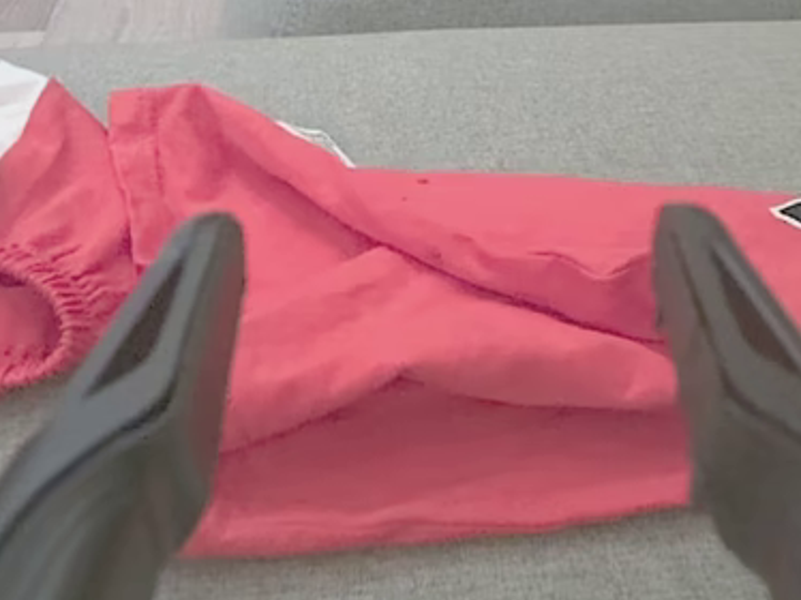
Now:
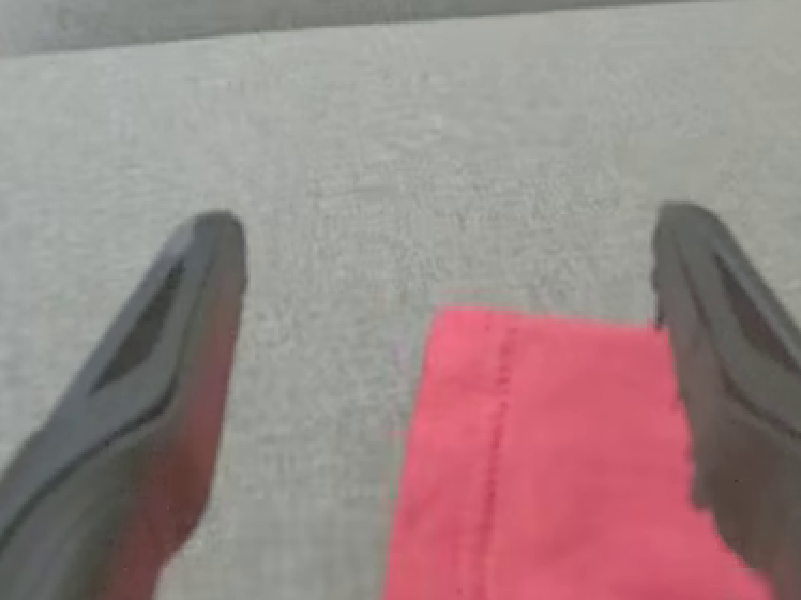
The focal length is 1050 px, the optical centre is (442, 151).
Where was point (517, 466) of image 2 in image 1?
[547, 179]
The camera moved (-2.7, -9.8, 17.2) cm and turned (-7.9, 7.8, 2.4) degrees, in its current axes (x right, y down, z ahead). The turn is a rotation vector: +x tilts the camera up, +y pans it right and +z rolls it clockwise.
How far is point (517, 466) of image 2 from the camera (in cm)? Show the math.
Match in image 1: (547, 179)
Lens distortion: small
Corrected for the turn = (547, 179) rotated by (7.9, -7.8, -2.4) degrees = (402, 32)
Shift in y = 32 − 466 = -434 px
Pixels from centre = 32 − 151 = -119 px
Depth = (focal length × move down − pixels from centre × move ahead) / shift = (1050 × (-9.8) − (-119) × 17.2) / (-434) = (-10290 − (-2046.8)) / (-434) = -8243.2 / (-434) = 19.0 cm
